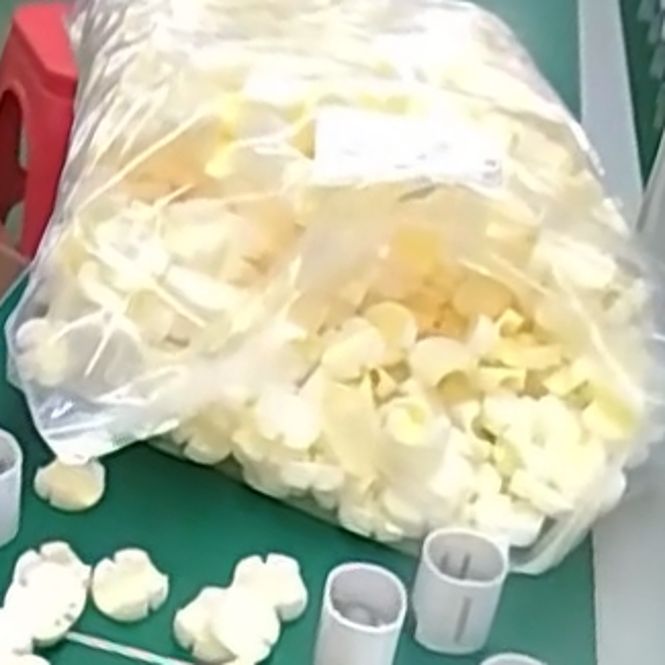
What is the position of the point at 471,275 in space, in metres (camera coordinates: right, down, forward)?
(0.063, -0.027, 0.564)

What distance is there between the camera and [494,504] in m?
0.519

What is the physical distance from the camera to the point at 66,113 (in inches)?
62.98

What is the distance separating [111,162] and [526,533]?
0.232m

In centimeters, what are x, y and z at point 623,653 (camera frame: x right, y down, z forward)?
(11.2, 12.4, 49.7)

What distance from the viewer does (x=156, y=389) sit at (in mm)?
463

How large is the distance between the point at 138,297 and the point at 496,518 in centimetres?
17.2

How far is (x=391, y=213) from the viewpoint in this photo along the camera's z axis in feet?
1.608

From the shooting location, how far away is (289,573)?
47.2 cm

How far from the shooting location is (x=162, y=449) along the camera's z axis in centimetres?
51.0

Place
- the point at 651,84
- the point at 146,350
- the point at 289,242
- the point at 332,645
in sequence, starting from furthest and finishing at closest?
the point at 651,84, the point at 289,242, the point at 146,350, the point at 332,645

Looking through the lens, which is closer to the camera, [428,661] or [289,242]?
[428,661]

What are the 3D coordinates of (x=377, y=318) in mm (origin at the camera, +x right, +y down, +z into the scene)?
(19, -7, 540)

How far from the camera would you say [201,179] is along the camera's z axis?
517 mm

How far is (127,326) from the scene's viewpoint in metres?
0.480

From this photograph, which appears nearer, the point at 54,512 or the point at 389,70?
the point at 54,512

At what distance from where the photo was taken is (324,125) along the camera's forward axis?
1.709 ft

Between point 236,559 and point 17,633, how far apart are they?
0.088 metres

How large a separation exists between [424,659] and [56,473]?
0.523ft

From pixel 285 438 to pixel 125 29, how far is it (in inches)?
10.17

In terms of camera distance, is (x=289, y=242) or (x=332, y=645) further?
(x=289, y=242)

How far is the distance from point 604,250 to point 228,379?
0.613 feet

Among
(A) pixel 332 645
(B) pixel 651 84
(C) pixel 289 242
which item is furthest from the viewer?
(B) pixel 651 84
